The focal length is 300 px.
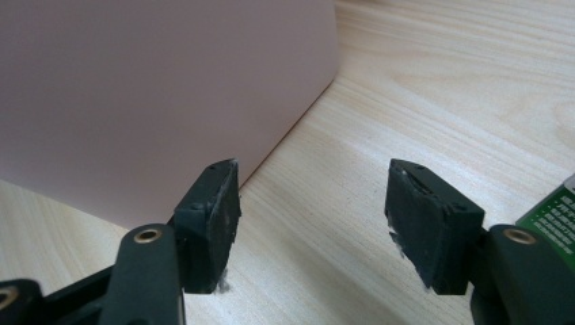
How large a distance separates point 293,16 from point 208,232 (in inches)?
3.99

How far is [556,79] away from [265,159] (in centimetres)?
15.0

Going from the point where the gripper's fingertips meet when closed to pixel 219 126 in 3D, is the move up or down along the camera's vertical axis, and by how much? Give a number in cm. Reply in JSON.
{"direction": "up", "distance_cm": 2.1}

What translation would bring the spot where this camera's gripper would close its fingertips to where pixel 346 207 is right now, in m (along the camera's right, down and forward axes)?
(0.019, 0.015, 0.025)

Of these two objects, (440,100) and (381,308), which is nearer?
(381,308)

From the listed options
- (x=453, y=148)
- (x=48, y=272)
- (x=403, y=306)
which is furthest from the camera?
(x=48, y=272)

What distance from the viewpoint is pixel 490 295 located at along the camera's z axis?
62 millimetres

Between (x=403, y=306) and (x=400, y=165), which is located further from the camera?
(x=403, y=306)

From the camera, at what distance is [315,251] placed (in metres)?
0.132

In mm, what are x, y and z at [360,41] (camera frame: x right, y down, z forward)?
(47, -78, 190)

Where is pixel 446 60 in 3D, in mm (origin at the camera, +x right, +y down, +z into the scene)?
(90, -58, 165)

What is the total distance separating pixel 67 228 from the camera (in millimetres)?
174

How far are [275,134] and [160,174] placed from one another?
0.065 metres

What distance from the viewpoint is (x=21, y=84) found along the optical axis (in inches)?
2.71

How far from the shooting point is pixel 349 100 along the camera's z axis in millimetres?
168

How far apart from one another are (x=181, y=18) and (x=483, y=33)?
0.168m

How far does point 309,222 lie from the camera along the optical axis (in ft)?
0.455

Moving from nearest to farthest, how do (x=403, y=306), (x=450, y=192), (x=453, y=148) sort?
1. (x=450, y=192)
2. (x=403, y=306)
3. (x=453, y=148)

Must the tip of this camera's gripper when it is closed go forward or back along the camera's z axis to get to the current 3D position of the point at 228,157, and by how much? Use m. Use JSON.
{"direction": "forward", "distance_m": 0.023}

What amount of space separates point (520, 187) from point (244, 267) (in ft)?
0.408

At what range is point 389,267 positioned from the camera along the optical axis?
0.396ft

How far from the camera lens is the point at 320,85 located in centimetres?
16.9

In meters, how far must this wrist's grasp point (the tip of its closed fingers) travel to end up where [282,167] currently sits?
0.047

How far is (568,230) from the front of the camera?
90 millimetres

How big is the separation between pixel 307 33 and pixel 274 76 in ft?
0.089

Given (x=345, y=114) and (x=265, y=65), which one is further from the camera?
(x=345, y=114)

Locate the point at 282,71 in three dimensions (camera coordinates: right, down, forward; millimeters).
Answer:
(-2, -43, 138)
